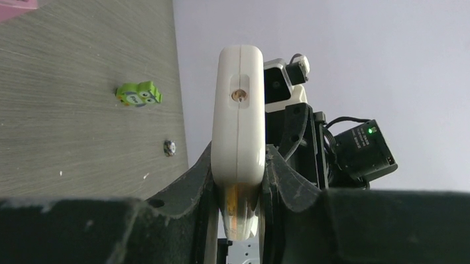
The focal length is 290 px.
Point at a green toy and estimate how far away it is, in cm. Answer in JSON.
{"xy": [138, 95], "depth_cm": 50.8}
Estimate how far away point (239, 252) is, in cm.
55.9
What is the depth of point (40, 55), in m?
0.350
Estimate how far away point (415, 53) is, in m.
0.862
